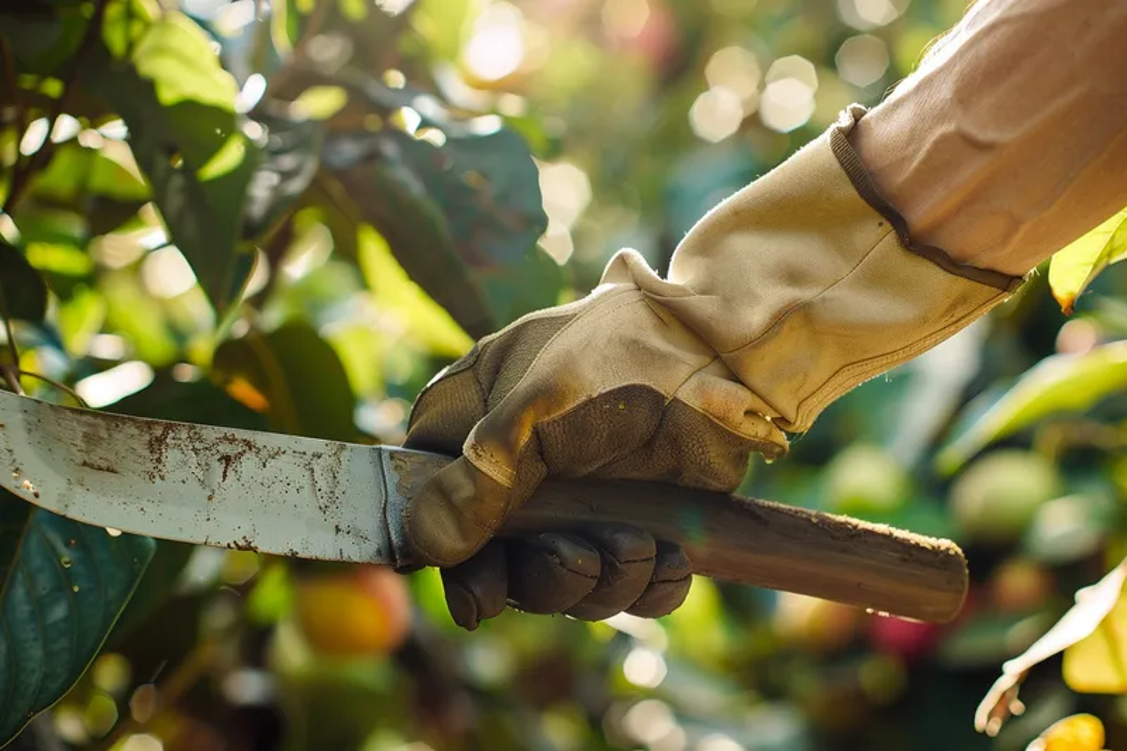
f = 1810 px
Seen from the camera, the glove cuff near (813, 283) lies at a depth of 73.0 centimetres.
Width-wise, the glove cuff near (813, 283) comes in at 12.8 centimetres.
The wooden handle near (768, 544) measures 3.3 centimetres across.
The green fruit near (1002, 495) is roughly 7.8 centimetres across.
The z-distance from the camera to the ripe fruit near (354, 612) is 118.3 centimetres.
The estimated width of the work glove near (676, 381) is 12.3 centimetres.
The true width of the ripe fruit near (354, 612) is 7.5 centimetres.
